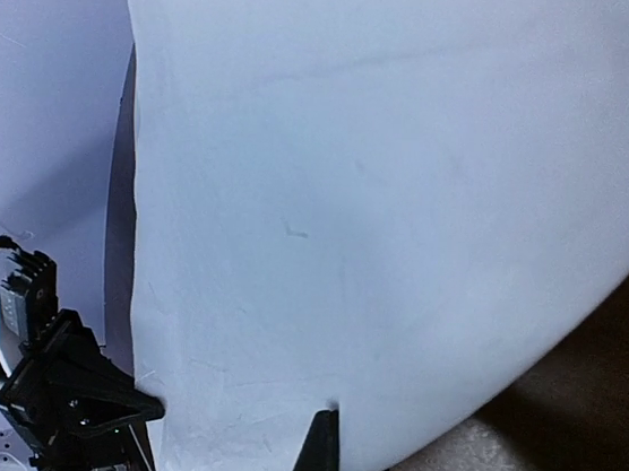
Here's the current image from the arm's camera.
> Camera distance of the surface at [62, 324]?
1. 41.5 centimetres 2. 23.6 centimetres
2
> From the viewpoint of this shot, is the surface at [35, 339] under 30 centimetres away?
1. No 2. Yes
2
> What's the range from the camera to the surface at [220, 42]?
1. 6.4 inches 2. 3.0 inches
1
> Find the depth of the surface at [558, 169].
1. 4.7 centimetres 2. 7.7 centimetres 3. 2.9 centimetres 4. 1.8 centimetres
2
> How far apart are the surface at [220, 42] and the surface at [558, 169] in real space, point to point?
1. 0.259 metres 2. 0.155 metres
2
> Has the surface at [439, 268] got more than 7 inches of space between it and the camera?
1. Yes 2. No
2
